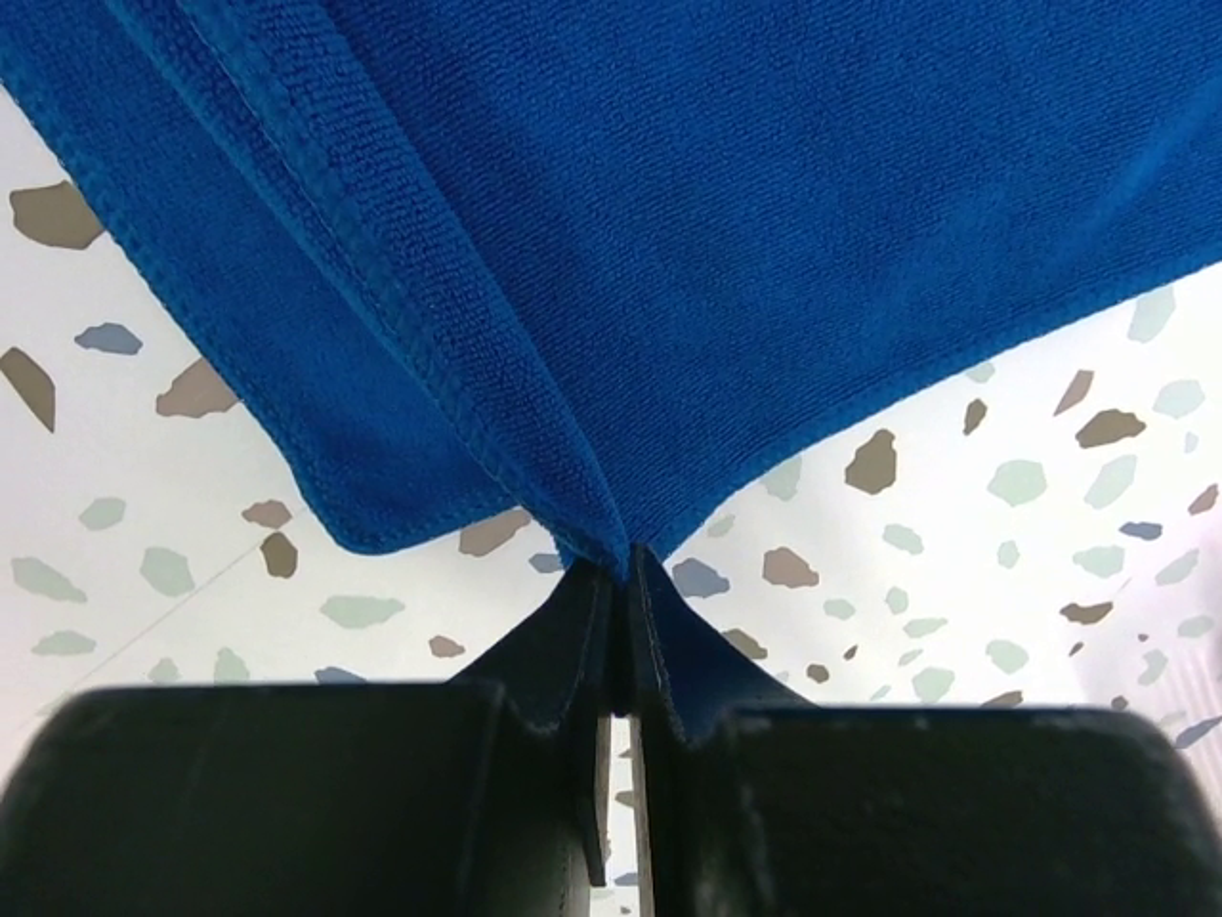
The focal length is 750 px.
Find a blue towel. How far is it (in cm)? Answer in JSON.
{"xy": [566, 258], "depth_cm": 15.1}
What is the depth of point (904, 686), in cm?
25.2
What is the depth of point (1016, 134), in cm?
15.2
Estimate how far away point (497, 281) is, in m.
0.15
